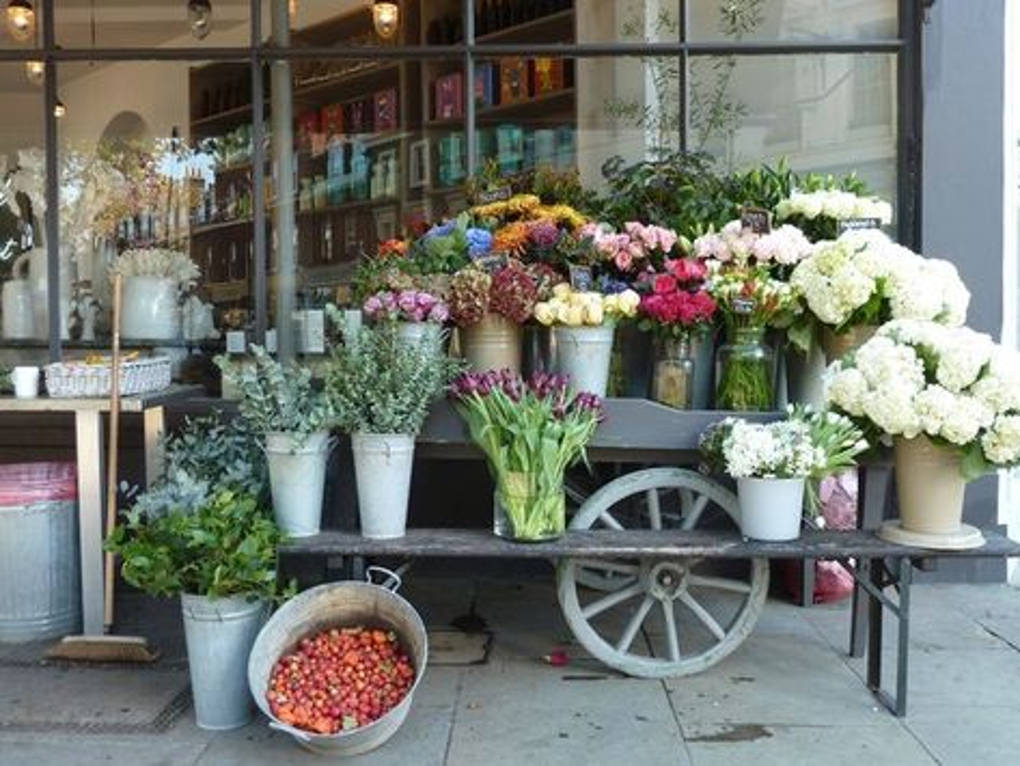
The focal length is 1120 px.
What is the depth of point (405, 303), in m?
4.133
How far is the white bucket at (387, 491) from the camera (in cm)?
396.5
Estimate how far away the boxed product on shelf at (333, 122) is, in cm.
632.0
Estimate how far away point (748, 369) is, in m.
4.199
